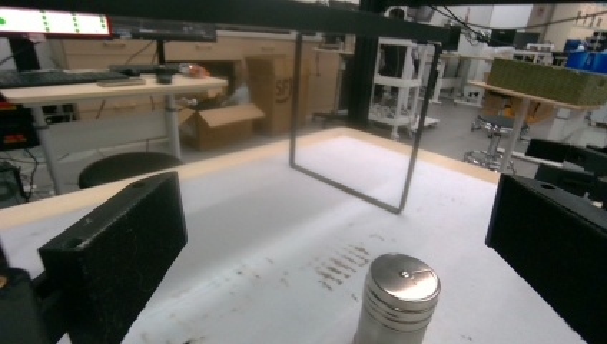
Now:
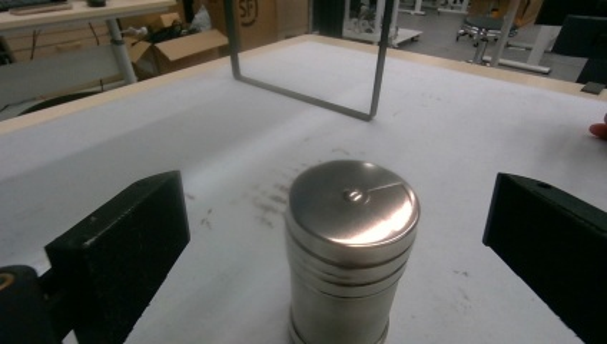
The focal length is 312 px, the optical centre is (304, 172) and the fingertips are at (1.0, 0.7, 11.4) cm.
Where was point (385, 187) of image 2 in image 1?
[421, 271]
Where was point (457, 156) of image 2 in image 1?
[467, 250]
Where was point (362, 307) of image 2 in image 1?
[405, 338]
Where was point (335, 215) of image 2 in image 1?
[395, 282]
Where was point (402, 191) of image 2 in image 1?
[430, 274]
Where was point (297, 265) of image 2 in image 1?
[369, 307]
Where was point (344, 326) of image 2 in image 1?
out of view
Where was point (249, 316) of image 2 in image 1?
out of view
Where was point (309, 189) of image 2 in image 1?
[381, 268]
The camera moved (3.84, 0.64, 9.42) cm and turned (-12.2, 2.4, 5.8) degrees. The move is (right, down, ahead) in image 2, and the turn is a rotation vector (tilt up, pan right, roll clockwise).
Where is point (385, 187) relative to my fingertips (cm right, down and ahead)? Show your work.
Match in image 1: (421, 271)
Lens distortion: small
Without the rotation = (421, 271) rotated by (12.2, -2.4, -5.8) degrees = (408, 190)
Shift in x = 408 − 385 = 23 px
Pixels from centre = 408 − 304 = 104 px
Depth = (focal length × move right − pixels from centre × move ahead) / shift = (312 × 3.84 − 104 × 9.42) / 23 = (1198.08 − 979.68) / 23 = 218.4 / 23 = 9.5 cm
Right of the camera = (x − centre x) × depth / focal length = (385 − 304) × 9.5 / 312 = 2.5 cm
Down from the camera = (y − centre y) × depth / focal length = (187 − 172) × 9.5 / 312 = 0.5 cm
From the fingertips = (right, down, depth) − fingertips = (2.5, 0.5, 9.5) − (1.0, 0.7, 11.4) = (1.5, -0.2, -1.9) cm
Would the fingertips close on that exact spot? yes
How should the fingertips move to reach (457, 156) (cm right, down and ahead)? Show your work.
Match in image 1: (467, 250)
Lens distortion: small
Without the rotation = (467, 250) rotated by (12.2, -2.4, -5.8) degrees = (450, 166)
Shift in y = 166 − 156 = 10 px
Pixels from centre = 166 − 172 = -6 px
Depth = (focal length × move down − pixels from centre × move ahead) / shift = (312 × 0.64 − (-6) × 9.42) / 10 = (199.68 − (-56.52)) / 10 = 256.2 / 10 = 25.6 cm
Right of the camera = (x − centre x) × depth / focal length = (457 − 304) × 25.6 / 312 = 12.6 cm
Down from the camera = (y − centre y) × depth / focal length = (156 − 172) × 25.6 / 312 = -1.3 cm
From the fingertips = (right, down, depth) − fingertips = (12.6, -1.3, 25.6) − (1.0, 0.7, 11.4) = (11.6, -2.0, 14.2) cm
Would the fingertips close on that exact spot? no
